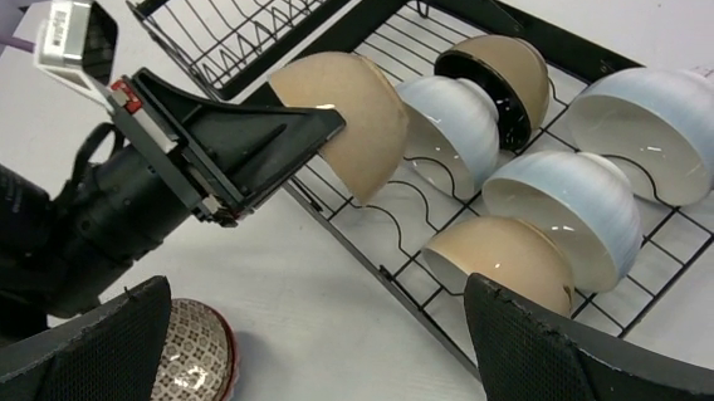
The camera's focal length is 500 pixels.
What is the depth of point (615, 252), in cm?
31.5
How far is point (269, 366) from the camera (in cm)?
45.9
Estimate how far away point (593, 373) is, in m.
0.08
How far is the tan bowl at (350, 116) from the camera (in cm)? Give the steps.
Physical span ≈ 9.0 cm
Edges: (309, 57), (394, 171)
Apparent span = √((394 - 309)² + (171 - 57)²) = 142 px
Distance from the camera = focal length · physical span / apparent span = 500 · 9.0 / 142 = 31.7 cm
